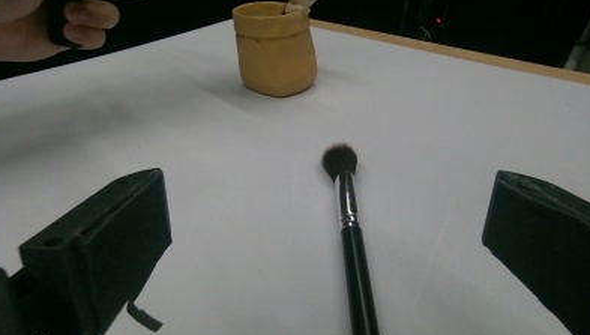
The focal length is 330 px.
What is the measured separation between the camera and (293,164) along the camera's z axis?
9.77 inches

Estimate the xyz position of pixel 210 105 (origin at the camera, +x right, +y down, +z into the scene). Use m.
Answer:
(-0.085, -0.063, 0.335)

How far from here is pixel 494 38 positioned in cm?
147.2

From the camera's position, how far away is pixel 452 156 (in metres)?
0.245

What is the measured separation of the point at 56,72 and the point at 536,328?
54.4cm

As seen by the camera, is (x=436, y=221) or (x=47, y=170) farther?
(x=47, y=170)

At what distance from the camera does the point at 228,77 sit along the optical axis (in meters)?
0.392

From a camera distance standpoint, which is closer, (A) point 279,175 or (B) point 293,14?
(A) point 279,175

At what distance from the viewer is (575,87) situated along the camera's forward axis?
322mm

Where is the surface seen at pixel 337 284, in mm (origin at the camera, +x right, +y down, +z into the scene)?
(22, 60, 166)

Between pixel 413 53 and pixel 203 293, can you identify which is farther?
pixel 413 53

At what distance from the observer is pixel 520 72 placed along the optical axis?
358 millimetres

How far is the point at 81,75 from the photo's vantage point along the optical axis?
0.419m

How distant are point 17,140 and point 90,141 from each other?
73 millimetres

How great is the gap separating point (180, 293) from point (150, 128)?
7.33 inches

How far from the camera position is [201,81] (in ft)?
1.263

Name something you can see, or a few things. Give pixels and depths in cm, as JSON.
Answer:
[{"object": "white table", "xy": [470, 143], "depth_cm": 25.7}, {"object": "black makeup brush", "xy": [353, 247], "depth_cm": 16.9}]

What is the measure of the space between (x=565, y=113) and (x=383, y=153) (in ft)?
0.586
